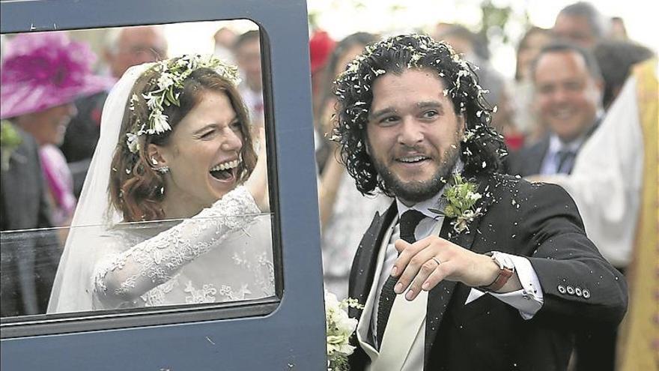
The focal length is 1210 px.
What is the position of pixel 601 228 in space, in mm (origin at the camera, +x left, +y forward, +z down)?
(-1286, 5699, 202)

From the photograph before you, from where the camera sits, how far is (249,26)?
2607 millimetres

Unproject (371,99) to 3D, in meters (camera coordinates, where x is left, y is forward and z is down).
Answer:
(-0.11, 3.16, -0.23)

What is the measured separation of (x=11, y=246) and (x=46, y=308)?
0.15 m

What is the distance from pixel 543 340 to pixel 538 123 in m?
4.19

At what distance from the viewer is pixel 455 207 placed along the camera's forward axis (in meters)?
3.02

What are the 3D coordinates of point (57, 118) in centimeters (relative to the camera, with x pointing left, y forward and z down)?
(135, 598, -33)

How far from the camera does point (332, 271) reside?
5.34m

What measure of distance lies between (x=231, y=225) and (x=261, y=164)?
15 centimetres

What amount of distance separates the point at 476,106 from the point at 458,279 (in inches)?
28.9

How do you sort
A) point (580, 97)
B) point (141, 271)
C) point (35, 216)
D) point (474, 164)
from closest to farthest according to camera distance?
point (141, 271) < point (474, 164) < point (35, 216) < point (580, 97)

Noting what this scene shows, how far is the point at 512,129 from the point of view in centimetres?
742

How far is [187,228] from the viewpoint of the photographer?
2611 mm

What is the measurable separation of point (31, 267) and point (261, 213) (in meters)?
0.50

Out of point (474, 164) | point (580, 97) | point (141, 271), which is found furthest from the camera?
point (580, 97)

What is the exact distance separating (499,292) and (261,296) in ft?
1.74

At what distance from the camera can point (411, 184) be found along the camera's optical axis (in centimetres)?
309

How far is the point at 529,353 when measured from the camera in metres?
2.88

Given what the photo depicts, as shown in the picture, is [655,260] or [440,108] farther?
[655,260]

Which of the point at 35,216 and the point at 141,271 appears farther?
the point at 35,216

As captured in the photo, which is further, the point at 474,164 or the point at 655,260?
the point at 655,260

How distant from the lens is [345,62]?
17.8 feet

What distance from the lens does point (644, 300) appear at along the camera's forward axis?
571 centimetres
